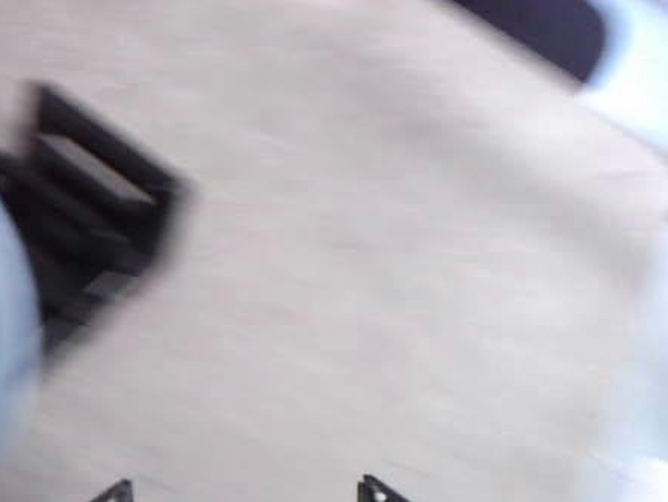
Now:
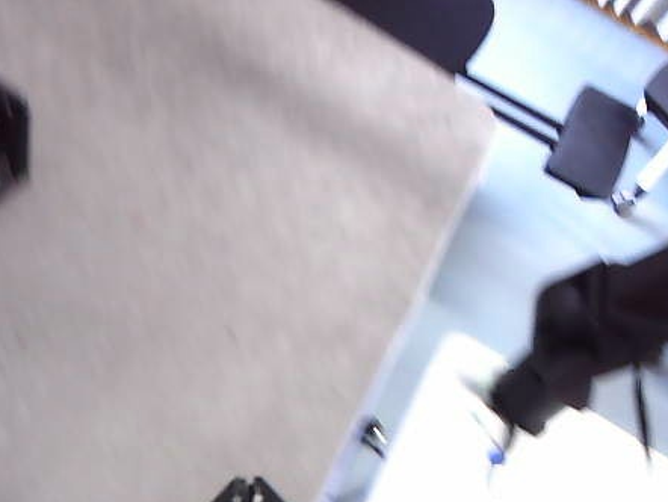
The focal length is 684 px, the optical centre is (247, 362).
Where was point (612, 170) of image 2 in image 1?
out of view
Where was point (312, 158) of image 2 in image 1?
[479, 224]
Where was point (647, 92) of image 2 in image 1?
out of view
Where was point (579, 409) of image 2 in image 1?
out of view
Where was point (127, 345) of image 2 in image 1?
[284, 485]
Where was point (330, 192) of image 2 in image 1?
[503, 269]
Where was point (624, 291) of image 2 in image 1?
out of view
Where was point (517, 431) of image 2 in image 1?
out of view
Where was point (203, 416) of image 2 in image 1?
out of view
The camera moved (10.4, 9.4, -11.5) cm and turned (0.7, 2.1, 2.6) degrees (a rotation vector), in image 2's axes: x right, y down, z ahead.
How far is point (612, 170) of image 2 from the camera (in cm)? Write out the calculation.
Same point in image 1: out of view, so can't triangulate
Estimated depth ≈ 151.2 cm
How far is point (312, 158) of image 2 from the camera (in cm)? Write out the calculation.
Same point in image 1: (479, 224)
Lens distortion: small
Without the rotation = (479, 224) rotated by (-0.7, -2.1, -2.6) degrees = (445, 225)
Disparity in x = 445 − 312 = 133 px
Pixels from centre = 445 − 247 = 198 px
Depth = (focal length × move right − pixels from centre × move ahead) / disparity = (684 × 10.4 − 198 × (-11.5)) / 133 = (7113.6 − (-2277)) / 133 = 9390.6 / 133 = 70.6 cm
